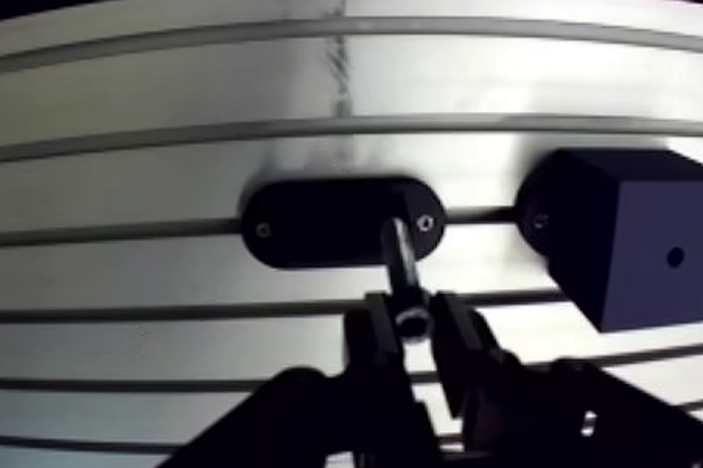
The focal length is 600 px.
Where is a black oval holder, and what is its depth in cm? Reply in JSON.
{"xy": [335, 221], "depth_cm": 29.5}
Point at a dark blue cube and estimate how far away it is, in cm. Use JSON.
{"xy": [638, 234], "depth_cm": 23.7}
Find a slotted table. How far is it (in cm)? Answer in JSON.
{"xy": [86, 148], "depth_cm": 30.4}
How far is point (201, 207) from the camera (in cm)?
30.8
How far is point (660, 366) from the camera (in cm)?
34.5
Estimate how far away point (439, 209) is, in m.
0.298
